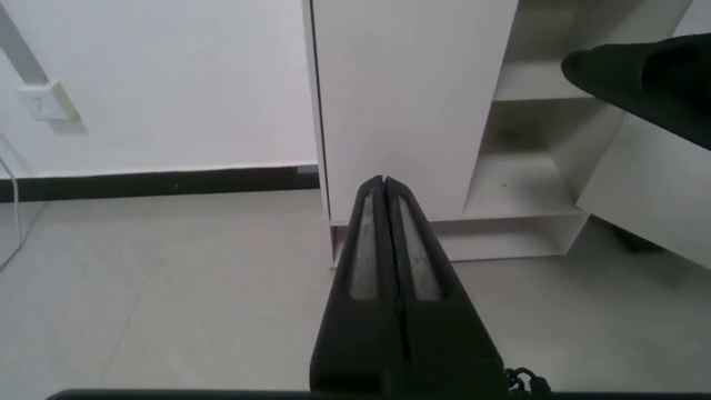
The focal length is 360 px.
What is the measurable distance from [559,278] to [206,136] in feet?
2.961

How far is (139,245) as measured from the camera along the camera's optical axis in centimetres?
87.9

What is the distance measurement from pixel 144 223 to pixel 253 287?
0.361 m

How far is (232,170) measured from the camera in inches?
37.37

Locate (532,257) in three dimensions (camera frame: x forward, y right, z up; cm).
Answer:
(86.1, 43.3, -12.7)

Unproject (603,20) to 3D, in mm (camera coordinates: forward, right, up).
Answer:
(641, 454, 331)

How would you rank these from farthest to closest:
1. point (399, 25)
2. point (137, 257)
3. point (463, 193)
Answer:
point (137, 257)
point (463, 193)
point (399, 25)

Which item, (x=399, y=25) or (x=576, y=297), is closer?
(x=399, y=25)

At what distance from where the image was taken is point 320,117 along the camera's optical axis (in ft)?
1.807

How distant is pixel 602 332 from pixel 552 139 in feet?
1.403

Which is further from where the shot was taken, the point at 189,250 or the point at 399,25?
the point at 189,250

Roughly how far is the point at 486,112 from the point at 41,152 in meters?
1.039

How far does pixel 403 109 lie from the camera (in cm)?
56.1

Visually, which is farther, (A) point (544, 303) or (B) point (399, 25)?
(A) point (544, 303)

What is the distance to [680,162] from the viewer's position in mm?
580

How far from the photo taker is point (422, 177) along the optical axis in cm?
65.6

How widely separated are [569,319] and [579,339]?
44 mm

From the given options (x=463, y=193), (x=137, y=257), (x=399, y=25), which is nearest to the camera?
(x=399, y=25)

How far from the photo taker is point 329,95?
534 mm

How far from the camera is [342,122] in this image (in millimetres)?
568

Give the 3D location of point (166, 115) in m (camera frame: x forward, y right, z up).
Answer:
(0.850, -0.439, 0.211)

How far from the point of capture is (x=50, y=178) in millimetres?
933

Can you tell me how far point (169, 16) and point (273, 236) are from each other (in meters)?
0.519
